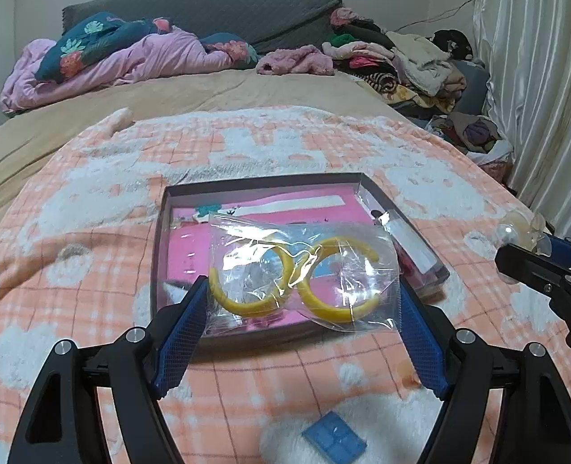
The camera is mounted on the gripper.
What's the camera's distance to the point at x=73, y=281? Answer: About 25.2 centimetres.
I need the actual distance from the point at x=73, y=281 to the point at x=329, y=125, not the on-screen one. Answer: About 66.5 centimetres.
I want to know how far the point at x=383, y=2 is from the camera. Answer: About 153.5 centimetres.
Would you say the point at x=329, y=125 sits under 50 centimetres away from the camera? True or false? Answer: False.
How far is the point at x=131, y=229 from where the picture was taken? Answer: About 30.9 centimetres.
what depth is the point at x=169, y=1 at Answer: About 127.3 centimetres.
